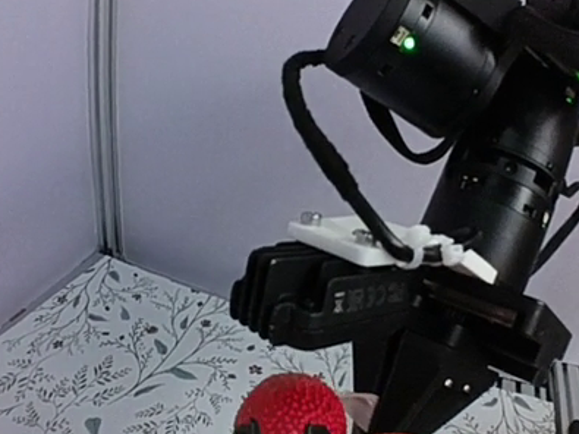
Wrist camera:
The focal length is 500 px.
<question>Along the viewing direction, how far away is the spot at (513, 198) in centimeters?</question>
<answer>The depth is 19.2 cm.</answer>
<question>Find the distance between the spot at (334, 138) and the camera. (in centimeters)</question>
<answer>Its depth is about 61.6 cm.</answer>
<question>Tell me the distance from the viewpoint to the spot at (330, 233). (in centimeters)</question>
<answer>Depth: 14.9 cm.</answer>
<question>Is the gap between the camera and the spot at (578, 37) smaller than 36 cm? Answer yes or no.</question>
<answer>yes</answer>
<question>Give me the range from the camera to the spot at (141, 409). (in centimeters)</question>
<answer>52.1 cm, roughly.</answer>
